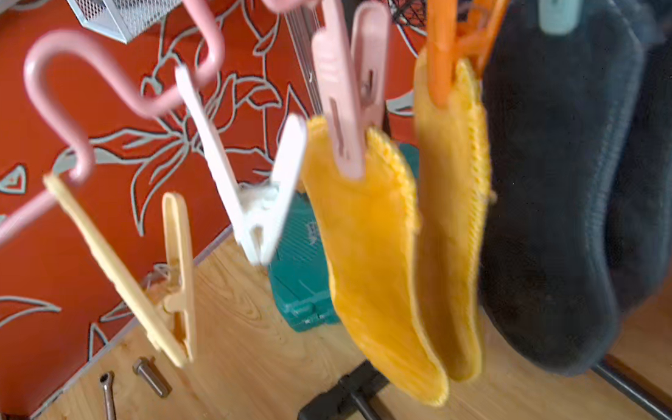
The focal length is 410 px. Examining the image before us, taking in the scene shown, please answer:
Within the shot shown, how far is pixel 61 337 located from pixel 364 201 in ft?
2.00

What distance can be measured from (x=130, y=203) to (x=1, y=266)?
191 millimetres

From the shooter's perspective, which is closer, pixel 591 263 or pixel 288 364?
pixel 591 263

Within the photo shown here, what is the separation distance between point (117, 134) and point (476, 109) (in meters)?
0.51

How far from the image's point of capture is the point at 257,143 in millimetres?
714

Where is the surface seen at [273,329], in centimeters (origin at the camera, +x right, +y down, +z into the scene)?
(-8.5, 14.6, 52.4)

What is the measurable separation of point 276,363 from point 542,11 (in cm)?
42.4

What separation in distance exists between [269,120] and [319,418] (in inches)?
18.37

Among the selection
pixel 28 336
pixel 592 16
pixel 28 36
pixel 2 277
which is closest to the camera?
pixel 592 16

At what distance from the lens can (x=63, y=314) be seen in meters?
0.55

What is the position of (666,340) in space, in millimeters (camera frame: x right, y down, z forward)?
(285, 111, 442)

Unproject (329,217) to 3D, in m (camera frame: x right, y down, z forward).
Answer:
(-0.005, 0.003, 0.197)

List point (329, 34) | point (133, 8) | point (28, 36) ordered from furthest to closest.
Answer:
point (28, 36) > point (133, 8) > point (329, 34)

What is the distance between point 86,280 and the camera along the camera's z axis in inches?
21.97

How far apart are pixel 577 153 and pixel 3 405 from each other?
2.458 ft

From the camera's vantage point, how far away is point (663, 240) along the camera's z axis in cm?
25.7

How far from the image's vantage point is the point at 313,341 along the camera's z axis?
504mm

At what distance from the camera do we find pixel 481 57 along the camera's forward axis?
16.2 cm

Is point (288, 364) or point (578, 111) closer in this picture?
point (578, 111)

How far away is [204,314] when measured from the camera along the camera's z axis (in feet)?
1.84

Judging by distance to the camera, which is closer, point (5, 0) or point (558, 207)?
point (558, 207)

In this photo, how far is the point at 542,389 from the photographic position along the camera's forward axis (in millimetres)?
430

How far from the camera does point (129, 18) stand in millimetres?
353
